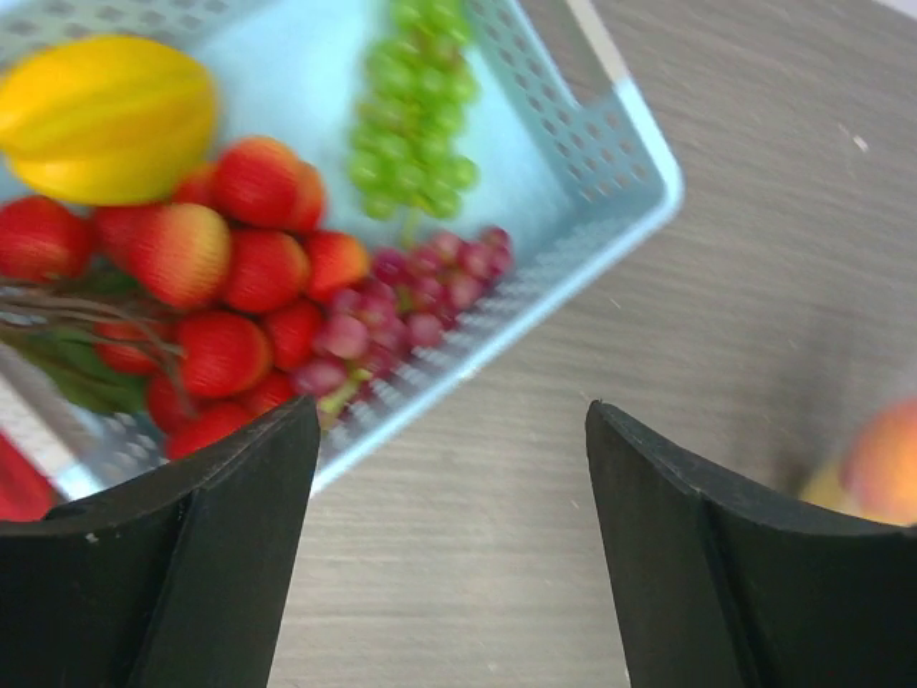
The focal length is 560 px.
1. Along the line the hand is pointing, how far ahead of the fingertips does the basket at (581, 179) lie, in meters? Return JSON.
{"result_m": 0.200}
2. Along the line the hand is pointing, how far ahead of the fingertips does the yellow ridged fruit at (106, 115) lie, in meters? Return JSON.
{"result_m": 0.129}
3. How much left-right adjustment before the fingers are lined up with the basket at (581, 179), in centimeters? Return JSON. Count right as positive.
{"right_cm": 7.2}
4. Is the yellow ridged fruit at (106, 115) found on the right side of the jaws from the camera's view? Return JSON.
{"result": false}
